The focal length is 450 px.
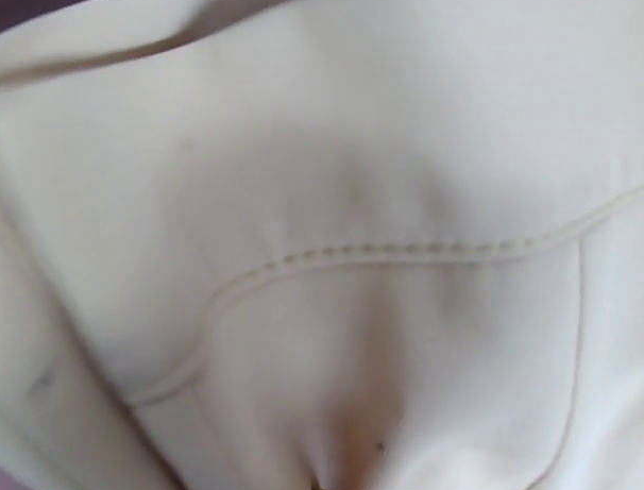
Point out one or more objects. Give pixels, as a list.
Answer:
- tan cloth (342,227)

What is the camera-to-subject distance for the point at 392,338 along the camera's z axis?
10.9 cm

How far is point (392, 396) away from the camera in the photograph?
4.29 inches

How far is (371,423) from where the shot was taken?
0.351 ft

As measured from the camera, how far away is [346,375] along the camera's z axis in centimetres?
10.6

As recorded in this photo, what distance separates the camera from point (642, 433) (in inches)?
5.93
